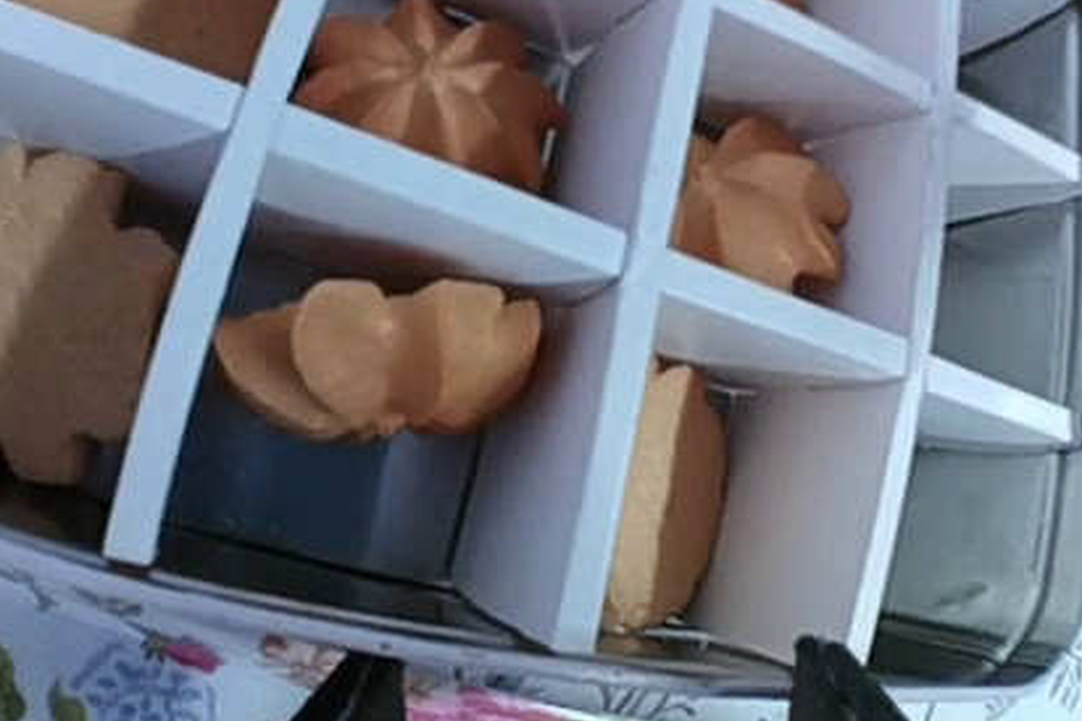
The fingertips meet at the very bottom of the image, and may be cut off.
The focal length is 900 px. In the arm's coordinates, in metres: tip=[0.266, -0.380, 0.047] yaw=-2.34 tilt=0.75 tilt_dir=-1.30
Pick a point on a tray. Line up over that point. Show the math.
Tray: pixel (412, 548)
Going straight down, the gripper lands at: (597, 686)
Error right in the picture ≈ -0.012 m
Error up in the picture ≈ 0.011 m
Picture right, in the arm's axes = (cos(yaw), sin(yaw)) = (cos(-2.34), sin(-2.34)) = (-0.696, -0.718)
Picture up, in the arm's axes = (-sin(yaw), cos(yaw)) = (0.718, -0.696)
Move = error right · picture right + error up · picture up = -0.012 · (-0.696, -0.718) + 0.011 · (0.718, -0.696) = (0.016, 0.001) m
New position = tip + move = (0.266, -0.380) + (0.016, 0.001) = (0.282, -0.379) m
Length of the move = √(0.016² + 0.001²) = 0.016 m
Lined up already (within 0.02 m)? 0.016 < 0.02, so yes
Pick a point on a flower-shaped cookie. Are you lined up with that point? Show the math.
Flower-shaped cookie: pixel (454, 93)
Going straight down, the gripper lands at: (597, 686)
Error right in the picture ≈ -0.012 m
Error up in the picture ≈ 0.075 m
Picture right, in the arm's axes = (cos(yaw), sin(yaw)) = (cos(-2.34), sin(-2.34)) = (-0.696, -0.718)
Picture up, in the arm's axes = (-sin(yaw), cos(yaw)) = (0.718, -0.696)
Move = error right · picture right + error up · picture up = -0.012 · (-0.696, -0.718) + 0.075 · (0.718, -0.696) = (0.062, -0.044) m
New position = tip + move = (0.266, -0.380) + (0.062, -0.044) = (0.328, -0.424) m
Length of the move = √(0.062² + (-0.044)²) = 0.076 m
Lined up (within 0.02 m)? 0.076 ≥ 0.02, so no
